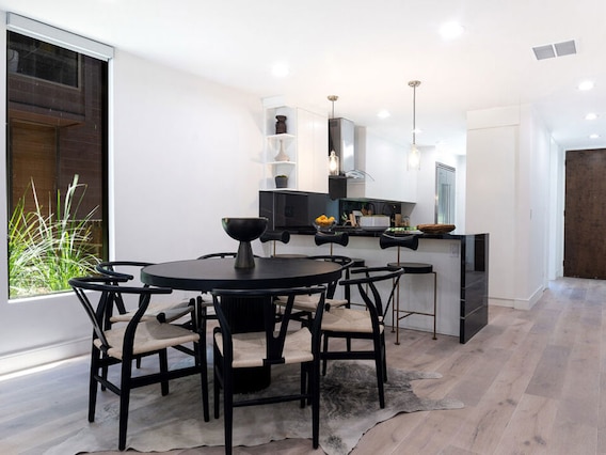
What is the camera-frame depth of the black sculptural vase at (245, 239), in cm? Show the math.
Edge pixels: (244, 217), (244, 269)
True size across the view ≈ 29.8 cm
Size in the image = 269 - 217 = 52 px
Focal length ≈ 430 px
Distance from the camera = focal length × true size / size in the image = 430 × 29.8 / 52 = 246.4 cm
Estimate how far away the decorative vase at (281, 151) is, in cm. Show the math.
Edge pixels: (281, 139), (281, 161)
True size across the view ≈ 26.9 cm
Size in the image = 161 - 139 = 22 px
Distance from the camera = focal length × true size / size in the image = 430 × 26.9 / 22 = 525.8 cm
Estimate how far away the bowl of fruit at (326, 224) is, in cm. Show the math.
Edge pixels: (314, 222), (336, 222)
True size across the view ≈ 22.8 cm
Size in the image = 336 - 314 = 22 px
Distance from the camera = focal length × true size / size in the image = 430 × 22.8 / 22 = 445.6 cm
